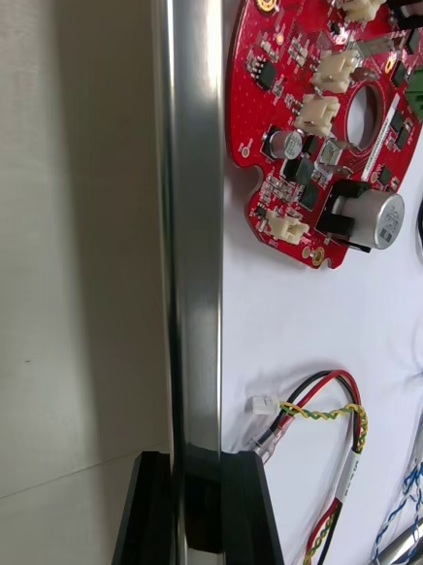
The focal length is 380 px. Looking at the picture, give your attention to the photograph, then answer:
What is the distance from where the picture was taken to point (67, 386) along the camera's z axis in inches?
4.45

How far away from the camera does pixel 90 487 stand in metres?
0.13

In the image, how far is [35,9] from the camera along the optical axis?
8.2cm

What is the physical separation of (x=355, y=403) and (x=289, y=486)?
0.05 meters

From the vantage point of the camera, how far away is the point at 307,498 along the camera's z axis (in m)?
0.20

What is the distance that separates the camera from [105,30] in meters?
0.09

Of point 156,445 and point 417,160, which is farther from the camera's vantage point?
point 417,160

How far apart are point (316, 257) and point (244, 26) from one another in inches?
2.93

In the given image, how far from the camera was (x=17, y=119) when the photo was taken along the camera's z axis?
0.09 m

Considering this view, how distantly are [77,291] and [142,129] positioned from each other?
0.05 metres

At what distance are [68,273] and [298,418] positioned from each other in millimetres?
122

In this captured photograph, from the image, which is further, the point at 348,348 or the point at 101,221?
the point at 348,348

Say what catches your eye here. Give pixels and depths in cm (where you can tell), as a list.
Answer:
- metal tray (194, 208)
- circuit board (315, 112): 10.7 cm

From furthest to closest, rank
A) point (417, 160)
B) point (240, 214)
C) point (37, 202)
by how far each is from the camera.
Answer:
point (417, 160)
point (240, 214)
point (37, 202)

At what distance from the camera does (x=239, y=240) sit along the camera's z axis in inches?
5.04

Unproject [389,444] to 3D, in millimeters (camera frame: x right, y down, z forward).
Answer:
(103, 93, 224)

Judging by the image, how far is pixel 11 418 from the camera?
0.11 meters

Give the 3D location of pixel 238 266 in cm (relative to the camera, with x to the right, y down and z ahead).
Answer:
(0.9, -0.6, 13.1)
